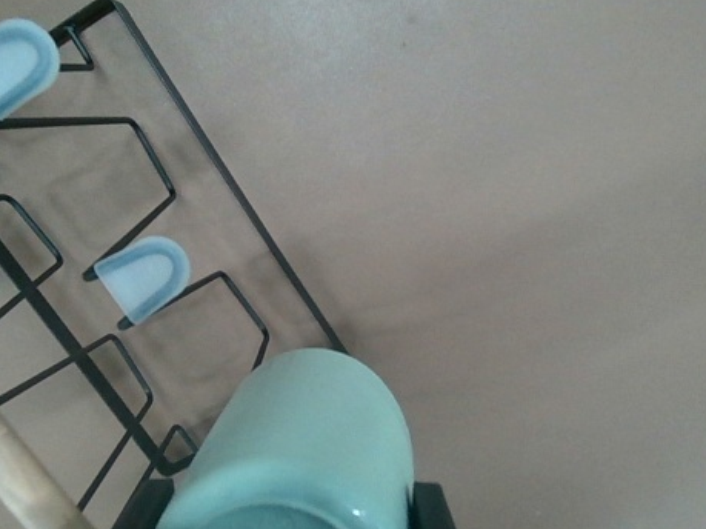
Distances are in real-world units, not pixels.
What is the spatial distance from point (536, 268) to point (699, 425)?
5.53 inches

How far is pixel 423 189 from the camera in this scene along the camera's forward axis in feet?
1.036

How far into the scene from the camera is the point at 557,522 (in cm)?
36.2

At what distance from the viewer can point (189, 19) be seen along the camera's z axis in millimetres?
295

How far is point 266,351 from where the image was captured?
0.334 m

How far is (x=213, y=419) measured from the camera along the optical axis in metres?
0.343

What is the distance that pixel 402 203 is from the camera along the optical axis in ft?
1.041

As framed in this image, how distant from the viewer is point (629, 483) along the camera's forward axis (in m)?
0.356

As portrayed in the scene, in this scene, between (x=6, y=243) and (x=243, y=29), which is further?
(x=6, y=243)

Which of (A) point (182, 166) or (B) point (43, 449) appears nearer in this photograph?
(A) point (182, 166)

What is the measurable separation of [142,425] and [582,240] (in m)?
0.270

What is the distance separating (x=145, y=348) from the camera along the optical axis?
0.333 m

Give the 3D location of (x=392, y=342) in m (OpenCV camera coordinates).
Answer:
(0.022, 0.044, 0.334)

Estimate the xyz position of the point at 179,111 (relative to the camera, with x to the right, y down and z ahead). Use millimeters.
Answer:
(-89, -78, 305)

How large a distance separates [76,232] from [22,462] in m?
0.192

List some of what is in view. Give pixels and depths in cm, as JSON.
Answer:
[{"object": "holder", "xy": [143, 279], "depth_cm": 17.0}, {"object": "mint cup", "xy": [288, 523], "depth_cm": 11.4}]

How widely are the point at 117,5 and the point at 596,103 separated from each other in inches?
9.53
